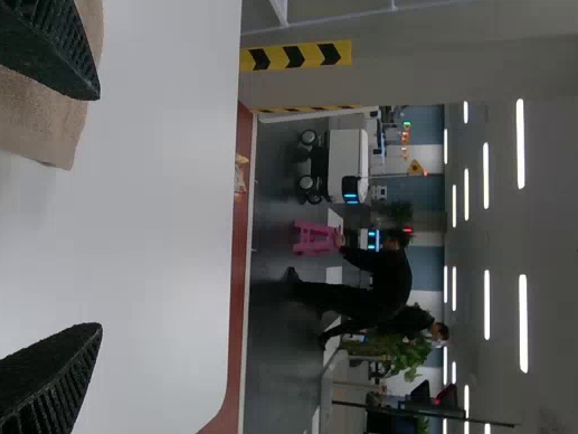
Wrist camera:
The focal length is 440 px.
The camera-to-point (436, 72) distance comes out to 7.9 ft.
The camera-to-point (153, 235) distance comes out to 1.4 ft.
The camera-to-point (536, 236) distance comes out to 18.2 ft.
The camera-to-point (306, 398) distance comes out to 17.6 ft.
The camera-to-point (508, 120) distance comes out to 22.8 ft.
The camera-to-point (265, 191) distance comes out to 11.9 ft.
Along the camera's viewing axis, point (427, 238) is 34.2 ft out.
